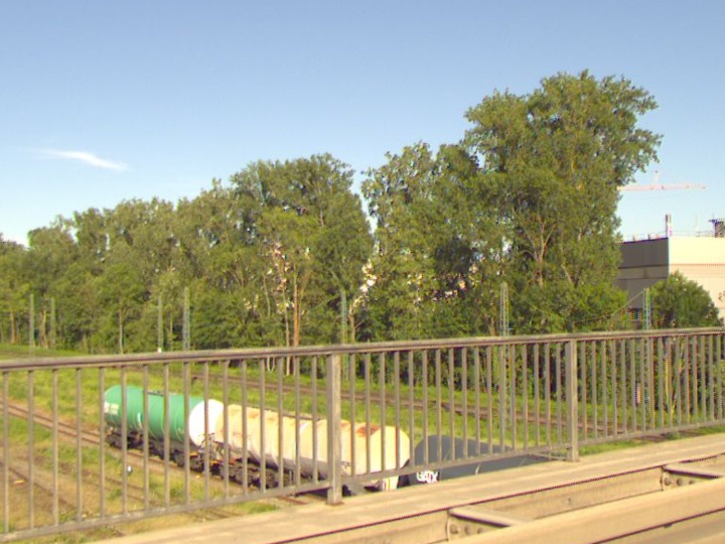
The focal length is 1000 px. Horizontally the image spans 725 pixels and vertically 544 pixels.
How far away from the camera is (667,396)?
29.2 feet

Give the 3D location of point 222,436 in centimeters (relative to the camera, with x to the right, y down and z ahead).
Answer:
(-794, 896, 5610)

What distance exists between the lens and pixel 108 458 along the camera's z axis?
63.6 metres

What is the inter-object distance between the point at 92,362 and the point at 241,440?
5012 centimetres

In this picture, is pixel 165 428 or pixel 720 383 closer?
pixel 720 383

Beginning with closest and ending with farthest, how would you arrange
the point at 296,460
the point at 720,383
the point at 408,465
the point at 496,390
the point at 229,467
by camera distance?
the point at 496,390 → the point at 720,383 → the point at 408,465 → the point at 296,460 → the point at 229,467

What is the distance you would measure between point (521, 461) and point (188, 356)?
113 feet

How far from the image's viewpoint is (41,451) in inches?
2609

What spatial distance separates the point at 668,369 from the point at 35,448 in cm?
6504

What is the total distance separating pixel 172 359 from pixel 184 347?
3.7 inches

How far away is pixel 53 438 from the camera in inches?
2839

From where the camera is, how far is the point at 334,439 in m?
47.9

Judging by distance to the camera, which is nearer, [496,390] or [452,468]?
[496,390]

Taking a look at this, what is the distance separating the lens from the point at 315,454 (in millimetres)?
48837

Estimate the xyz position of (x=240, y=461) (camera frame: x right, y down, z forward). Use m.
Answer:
(-6.90, 10.25, 55.86)

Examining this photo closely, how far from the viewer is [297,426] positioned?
5060cm

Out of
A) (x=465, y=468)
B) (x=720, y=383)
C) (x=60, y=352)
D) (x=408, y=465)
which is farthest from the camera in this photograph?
(x=408, y=465)

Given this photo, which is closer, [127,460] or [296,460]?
[296,460]

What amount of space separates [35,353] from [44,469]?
190 ft

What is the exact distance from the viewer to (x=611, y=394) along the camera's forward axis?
8371 millimetres

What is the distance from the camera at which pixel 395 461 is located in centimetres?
4601

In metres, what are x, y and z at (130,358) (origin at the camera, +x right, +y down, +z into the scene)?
(-1.27, 0.45, 5.42)

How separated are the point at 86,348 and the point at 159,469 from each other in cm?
5681
